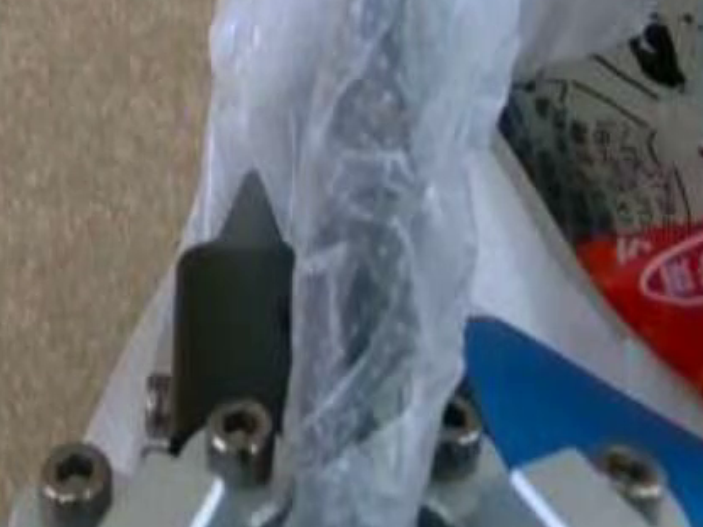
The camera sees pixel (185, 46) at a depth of forty-nine centimetres.
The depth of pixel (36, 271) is forty-three centimetres.
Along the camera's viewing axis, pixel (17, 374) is forty-two centimetres out.
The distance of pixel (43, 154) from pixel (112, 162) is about four centimetres.
